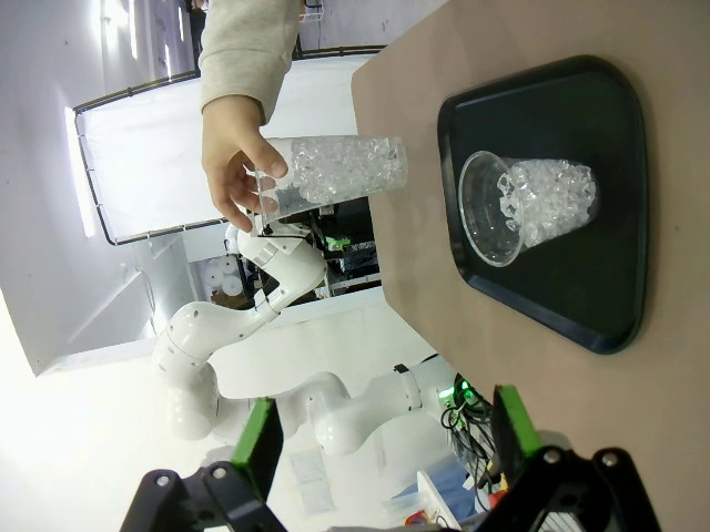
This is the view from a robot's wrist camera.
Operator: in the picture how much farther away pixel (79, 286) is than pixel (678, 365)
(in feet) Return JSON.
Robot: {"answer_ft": 7.5}
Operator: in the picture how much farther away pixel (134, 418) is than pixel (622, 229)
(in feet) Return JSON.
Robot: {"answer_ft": 3.2}
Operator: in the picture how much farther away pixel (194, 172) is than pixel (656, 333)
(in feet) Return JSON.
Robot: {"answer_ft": 6.0}
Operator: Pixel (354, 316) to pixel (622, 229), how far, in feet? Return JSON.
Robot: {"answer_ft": 3.6}
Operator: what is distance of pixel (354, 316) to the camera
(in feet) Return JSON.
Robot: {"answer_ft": 4.5}
